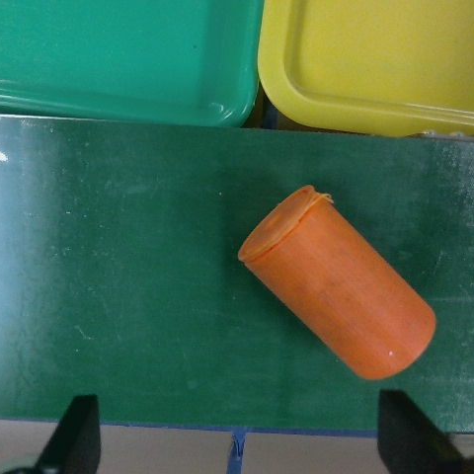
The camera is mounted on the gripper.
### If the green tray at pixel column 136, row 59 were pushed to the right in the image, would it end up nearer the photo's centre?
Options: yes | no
yes

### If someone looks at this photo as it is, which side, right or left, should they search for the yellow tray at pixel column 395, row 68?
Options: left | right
right

